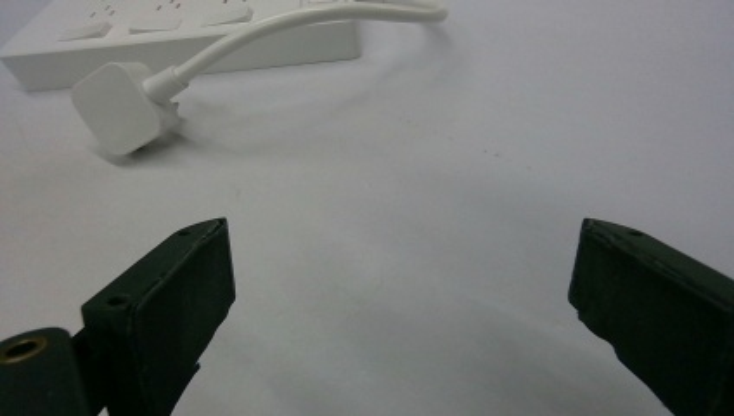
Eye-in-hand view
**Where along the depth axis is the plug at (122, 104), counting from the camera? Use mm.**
It's 170 mm away.

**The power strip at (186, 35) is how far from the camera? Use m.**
That's 0.215 m.

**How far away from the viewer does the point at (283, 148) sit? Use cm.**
Looks like 18.4 cm.

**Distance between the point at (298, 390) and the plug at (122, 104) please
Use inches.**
Estimated: 5.8 in.

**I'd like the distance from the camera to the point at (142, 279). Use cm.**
Its depth is about 6.4 cm.

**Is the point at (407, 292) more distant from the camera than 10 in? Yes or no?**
no

